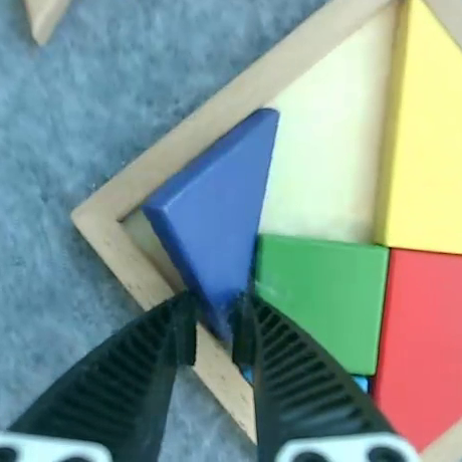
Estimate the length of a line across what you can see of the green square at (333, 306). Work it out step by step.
Real size: about 3.5 cm
Opposite edges: (259, 297), (382, 312)
Size in the image = sqrt((382 - 259)^2 + (312 - 297)^2) = 124 px
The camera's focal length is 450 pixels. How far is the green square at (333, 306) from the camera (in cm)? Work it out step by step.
Distance from the camera = focal length * real size / size in the image = 450 * 3.5 / 124 = 12.7 cm
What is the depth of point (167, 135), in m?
0.134
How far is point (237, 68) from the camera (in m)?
0.134
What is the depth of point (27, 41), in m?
0.132
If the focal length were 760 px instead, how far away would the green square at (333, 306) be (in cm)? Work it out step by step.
Distance from the camera = focal length * real size / size in the image = 760 * 3.5 / 124 = 21.5 cm
